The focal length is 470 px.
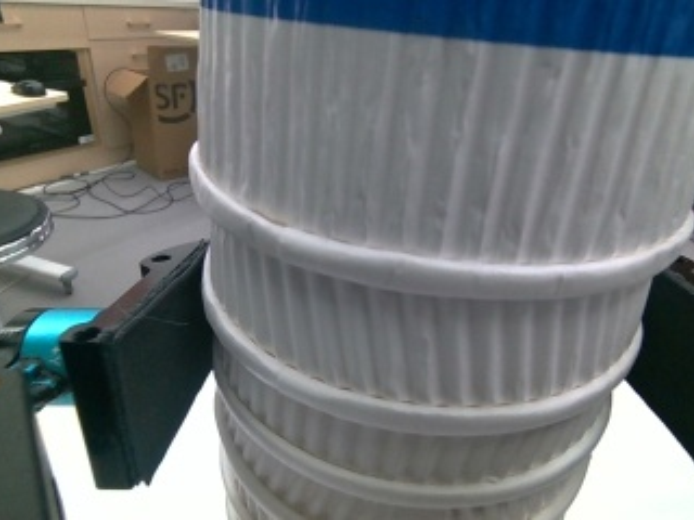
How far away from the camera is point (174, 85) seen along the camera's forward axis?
2327mm

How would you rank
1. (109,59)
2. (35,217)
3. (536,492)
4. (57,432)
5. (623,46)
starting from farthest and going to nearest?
(109,59), (35,217), (57,432), (536,492), (623,46)

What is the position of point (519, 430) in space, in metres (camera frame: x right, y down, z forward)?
(0.021, 0.021, 0.056)

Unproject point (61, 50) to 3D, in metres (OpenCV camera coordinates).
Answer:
(-1.357, -0.998, 2.269)

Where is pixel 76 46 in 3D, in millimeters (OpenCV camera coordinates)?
(-1296, -1028, 2287)

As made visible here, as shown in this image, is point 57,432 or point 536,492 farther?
point 57,432

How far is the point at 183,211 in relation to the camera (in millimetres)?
2210

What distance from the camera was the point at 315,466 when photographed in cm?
6.1

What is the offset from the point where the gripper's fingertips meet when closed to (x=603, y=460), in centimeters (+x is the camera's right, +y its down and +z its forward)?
(20.0, 16.2, 27.1)

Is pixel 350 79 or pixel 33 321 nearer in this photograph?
pixel 350 79

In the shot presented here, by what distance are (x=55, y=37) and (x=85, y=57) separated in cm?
14.8

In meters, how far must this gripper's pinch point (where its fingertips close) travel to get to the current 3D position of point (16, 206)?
1.138

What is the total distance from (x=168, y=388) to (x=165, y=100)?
2545 mm

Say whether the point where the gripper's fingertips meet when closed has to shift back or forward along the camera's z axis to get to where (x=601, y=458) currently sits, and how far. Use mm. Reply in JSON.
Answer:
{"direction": "forward", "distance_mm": 272}

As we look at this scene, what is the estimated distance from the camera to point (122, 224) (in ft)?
6.753

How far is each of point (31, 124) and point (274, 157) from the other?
2795mm

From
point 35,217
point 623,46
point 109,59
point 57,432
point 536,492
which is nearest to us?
point 623,46

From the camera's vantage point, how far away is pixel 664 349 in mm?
79

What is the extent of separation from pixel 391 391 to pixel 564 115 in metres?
0.034

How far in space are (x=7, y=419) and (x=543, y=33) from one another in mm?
67

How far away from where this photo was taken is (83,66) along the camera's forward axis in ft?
7.682

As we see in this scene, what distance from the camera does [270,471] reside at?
0.069 meters

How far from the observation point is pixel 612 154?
0.146 feet

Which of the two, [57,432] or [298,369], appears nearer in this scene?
[298,369]

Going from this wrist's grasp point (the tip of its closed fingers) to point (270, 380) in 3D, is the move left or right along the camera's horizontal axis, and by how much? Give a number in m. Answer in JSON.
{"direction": "left", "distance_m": 0.025}

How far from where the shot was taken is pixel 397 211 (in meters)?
0.046

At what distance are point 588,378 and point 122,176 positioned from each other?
110.99 inches
